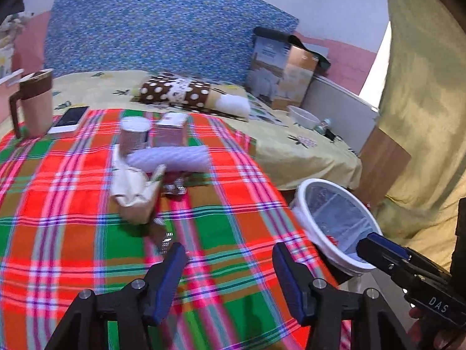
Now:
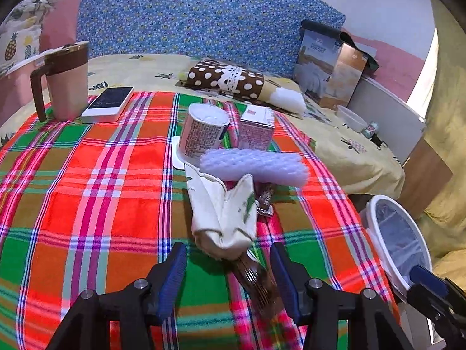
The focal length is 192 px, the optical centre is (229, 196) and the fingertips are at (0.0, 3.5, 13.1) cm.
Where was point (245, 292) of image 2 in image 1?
[156, 250]
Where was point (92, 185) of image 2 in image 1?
[56, 183]
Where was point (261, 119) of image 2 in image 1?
[174, 122]
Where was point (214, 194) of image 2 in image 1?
[134, 180]
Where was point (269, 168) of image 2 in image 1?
[176, 158]
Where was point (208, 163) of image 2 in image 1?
[132, 159]
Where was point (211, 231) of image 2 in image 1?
[119, 197]
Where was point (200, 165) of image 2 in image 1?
[128, 161]
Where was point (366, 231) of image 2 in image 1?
[290, 208]
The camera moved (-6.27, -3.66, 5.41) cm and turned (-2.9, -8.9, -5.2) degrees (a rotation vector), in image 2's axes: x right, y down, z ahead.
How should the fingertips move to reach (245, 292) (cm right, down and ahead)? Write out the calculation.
Same point in image 1: (156, 250)
Lens distortion: too large to triangulate
Depth: about 13.9 cm
Right of the camera: about 1.3 cm
Down from the camera: about 7.6 cm
From the fingertips = (right, down, depth) - fingertips = (1.3, 7.6, 13.9) - (0.0, 3.5, 13.1) = (1.3, 4.1, 0.8) cm
Is that point where the fingertips would close? no
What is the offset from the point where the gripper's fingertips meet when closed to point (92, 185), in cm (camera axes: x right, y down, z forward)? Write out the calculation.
Same point in image 1: (56, 183)
Lens distortion: too large to triangulate
Depth: about 16.0 cm
Right of the camera: about -14.0 cm
Down from the camera: about -1.1 cm
From the fingertips = (right, down, depth) - fingertips = (-14.0, -1.1, 16.0) - (0.0, 3.5, 13.1) = (-14.0, -4.6, 2.9) cm
Is that point where the fingertips would close? no
